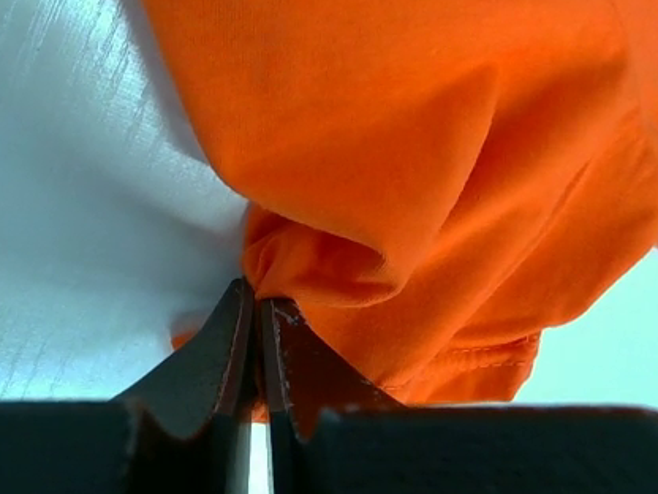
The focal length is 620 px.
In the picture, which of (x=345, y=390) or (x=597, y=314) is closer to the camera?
(x=345, y=390)

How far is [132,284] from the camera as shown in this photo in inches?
5.40

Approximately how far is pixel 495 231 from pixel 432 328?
29 mm

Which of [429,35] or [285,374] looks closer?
[285,374]

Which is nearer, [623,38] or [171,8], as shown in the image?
[171,8]

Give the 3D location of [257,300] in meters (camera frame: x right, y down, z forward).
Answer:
(-0.016, 0.011, 0.132)

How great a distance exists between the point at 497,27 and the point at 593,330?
0.125 meters

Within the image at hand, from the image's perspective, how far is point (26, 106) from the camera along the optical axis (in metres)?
0.113

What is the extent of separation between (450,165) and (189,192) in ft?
0.189

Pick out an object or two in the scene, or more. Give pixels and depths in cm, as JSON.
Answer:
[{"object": "orange cloth", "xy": [419, 116], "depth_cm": 14.2}]

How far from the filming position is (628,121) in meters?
0.178

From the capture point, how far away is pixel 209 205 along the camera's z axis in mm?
138

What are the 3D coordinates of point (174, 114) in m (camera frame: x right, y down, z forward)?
(-0.032, -0.027, 0.127)

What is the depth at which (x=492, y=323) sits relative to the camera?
0.181 meters

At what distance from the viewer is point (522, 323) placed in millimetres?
183

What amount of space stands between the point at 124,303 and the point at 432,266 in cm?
7.4

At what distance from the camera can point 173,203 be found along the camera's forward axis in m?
0.134

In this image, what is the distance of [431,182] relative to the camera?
14.2 cm
